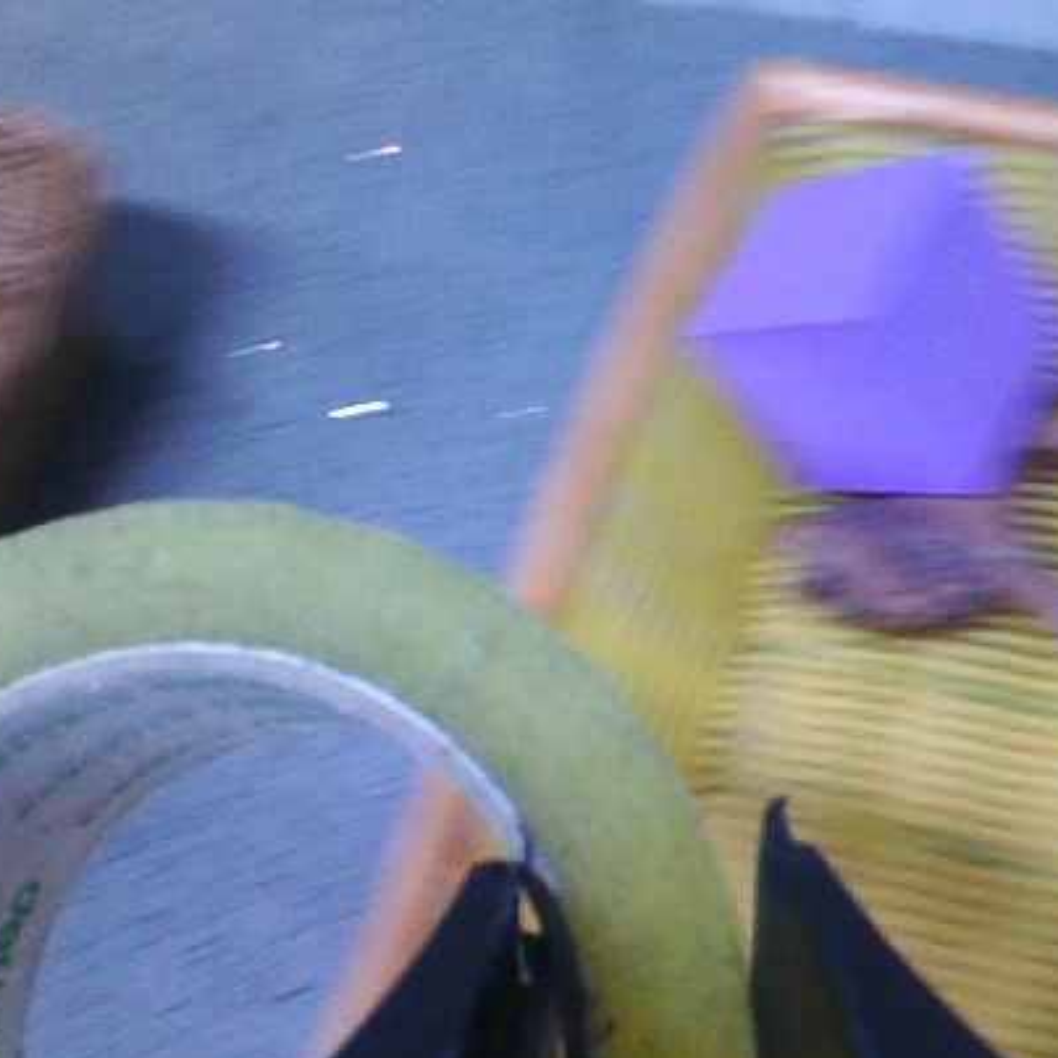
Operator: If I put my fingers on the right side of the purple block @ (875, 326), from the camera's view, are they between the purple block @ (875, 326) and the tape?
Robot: No
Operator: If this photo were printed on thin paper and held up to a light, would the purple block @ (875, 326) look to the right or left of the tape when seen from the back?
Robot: Left
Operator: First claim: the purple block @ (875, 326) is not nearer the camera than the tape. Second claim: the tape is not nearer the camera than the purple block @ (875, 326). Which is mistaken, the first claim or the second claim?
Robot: The second claim
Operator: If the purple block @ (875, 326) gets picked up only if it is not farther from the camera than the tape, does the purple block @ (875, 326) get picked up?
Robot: No
